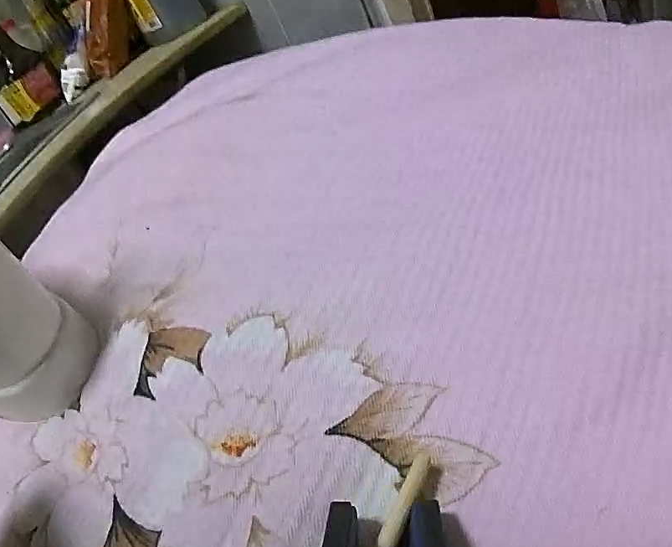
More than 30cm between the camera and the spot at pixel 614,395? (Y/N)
N
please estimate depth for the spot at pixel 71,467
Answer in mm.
The depth is 169mm.
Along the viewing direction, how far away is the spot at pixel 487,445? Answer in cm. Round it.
Close to 12cm.
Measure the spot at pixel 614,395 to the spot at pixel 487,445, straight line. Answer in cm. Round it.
About 4cm.
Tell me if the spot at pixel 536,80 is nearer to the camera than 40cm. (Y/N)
Y
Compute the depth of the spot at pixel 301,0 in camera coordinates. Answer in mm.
About 682mm from the camera.
